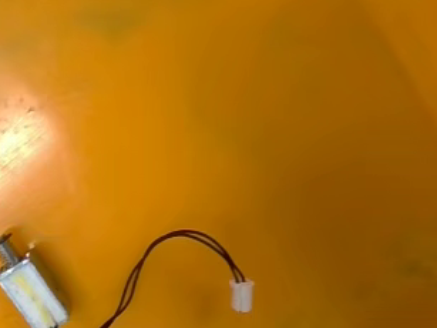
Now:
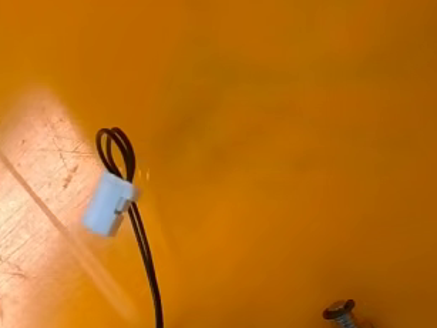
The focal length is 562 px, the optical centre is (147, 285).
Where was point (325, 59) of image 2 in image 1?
out of view
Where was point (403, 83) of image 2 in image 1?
[37, 61]
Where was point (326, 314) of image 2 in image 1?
out of view
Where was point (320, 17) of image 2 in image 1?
out of view
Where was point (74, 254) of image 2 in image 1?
out of view
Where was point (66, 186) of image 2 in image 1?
out of view
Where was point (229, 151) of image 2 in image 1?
out of view
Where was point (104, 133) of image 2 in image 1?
out of view
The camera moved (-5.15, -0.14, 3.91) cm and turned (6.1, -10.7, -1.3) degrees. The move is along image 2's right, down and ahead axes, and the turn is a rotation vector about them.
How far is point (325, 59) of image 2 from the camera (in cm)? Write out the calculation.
Match in image 1: out of view, so can't triangulate
Estimated depth ≈ 11.3 cm
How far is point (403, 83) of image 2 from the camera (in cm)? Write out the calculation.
Match in image 1: (37, 61)
Lens distortion: small
Without the rotation = (37, 61) rotated by (-6.1, 10.7, 1.3) degrees = (150, 130)
Parallax in x = 150 − 403 = -253 px
Pixels from centre = 150 − 147 = 3 px
Depth = (focal length × move right − pixels from centre × move ahead) ÷ parallax = (562 × (-5.15) − 3 × 3.91) ÷ (-253) = (-2894.3 − 11.73) ÷ (-253) = -2906.03 ÷ (-253) = 11.5 cm
